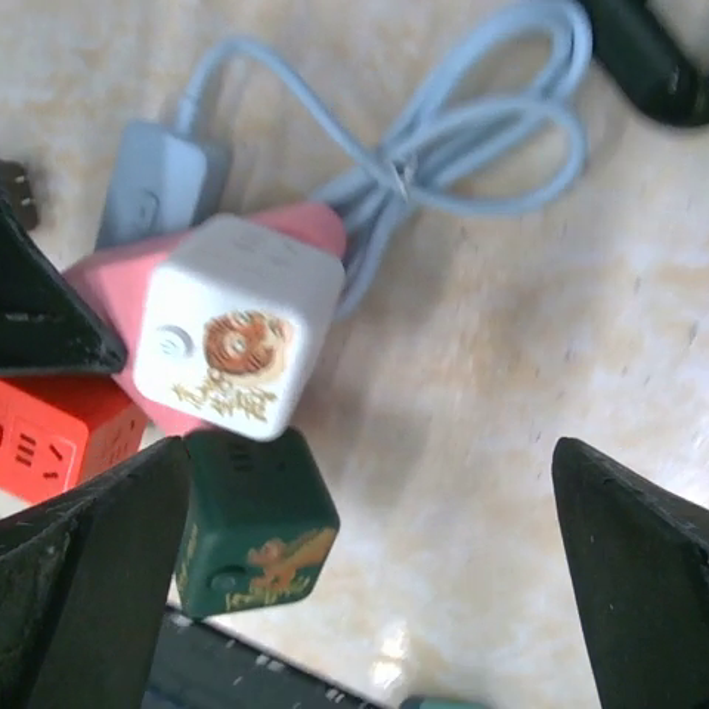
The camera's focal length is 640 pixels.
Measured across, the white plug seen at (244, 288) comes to 6cm.
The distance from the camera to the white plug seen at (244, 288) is 21cm.
